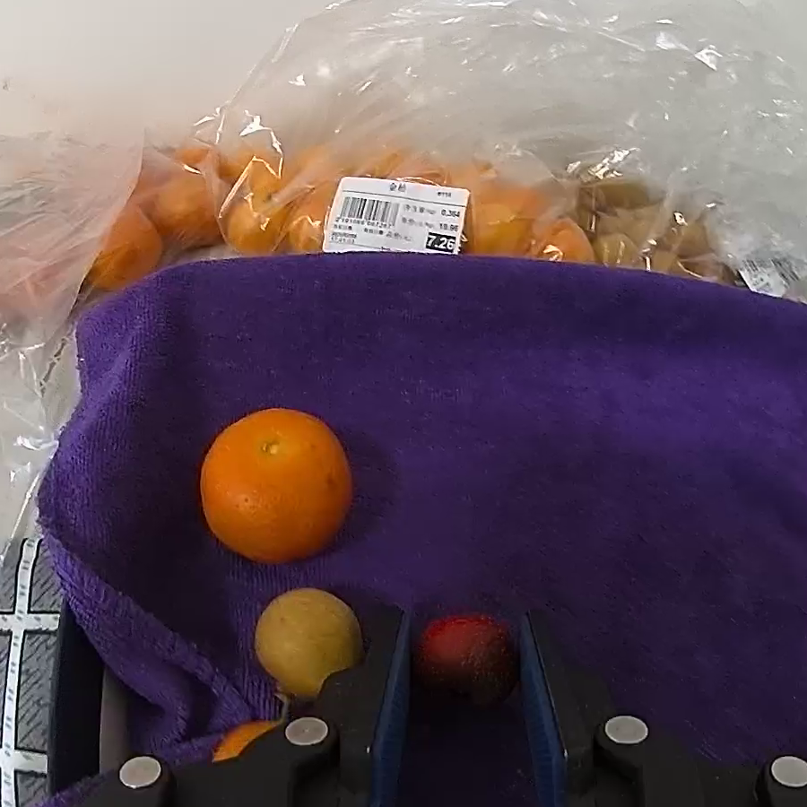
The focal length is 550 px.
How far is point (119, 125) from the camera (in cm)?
22.0
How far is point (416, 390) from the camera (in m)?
0.179
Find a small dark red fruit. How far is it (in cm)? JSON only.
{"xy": [464, 655], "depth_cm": 11.0}
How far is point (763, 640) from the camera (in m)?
0.147
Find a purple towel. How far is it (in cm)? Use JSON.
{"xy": [619, 452], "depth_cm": 17.9}
